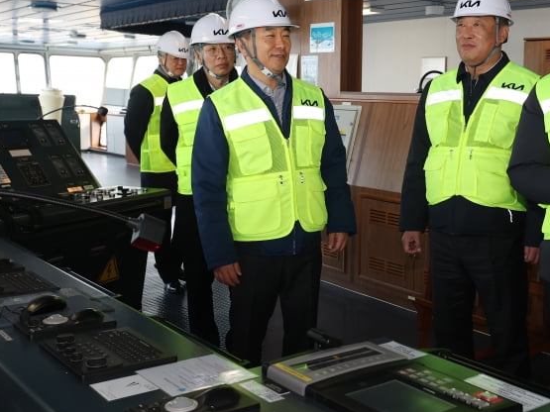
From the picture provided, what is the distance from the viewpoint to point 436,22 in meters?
10.8

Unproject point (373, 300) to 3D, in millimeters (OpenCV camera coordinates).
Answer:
(665, 638, 4783)

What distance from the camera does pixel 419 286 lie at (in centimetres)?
447

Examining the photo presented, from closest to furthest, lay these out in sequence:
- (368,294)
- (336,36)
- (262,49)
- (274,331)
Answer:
(262,49) < (274,331) < (368,294) < (336,36)

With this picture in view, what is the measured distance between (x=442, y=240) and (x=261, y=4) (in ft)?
3.82

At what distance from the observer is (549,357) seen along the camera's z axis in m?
3.51

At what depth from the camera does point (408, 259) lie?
14.8ft

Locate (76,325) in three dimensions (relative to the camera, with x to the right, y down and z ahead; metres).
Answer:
(-0.44, 0.27, 1.75)

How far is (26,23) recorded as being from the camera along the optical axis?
40.7ft

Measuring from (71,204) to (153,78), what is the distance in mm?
3132

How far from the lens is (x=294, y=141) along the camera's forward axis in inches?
105

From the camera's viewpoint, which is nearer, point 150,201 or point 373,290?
point 150,201

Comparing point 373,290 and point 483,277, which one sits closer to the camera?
point 483,277

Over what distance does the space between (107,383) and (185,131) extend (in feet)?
8.72

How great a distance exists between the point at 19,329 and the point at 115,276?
6.11 feet

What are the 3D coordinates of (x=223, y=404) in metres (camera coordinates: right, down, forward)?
(-0.08, 0.34, 1.25)

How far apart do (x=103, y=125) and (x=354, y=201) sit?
1300 cm

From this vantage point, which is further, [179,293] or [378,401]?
[179,293]

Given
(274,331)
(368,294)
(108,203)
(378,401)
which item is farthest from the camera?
(368,294)

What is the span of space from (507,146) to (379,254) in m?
2.13

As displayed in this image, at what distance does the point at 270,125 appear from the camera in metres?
2.61

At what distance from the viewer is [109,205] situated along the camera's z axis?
3.41 metres

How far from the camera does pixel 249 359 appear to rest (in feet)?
9.16
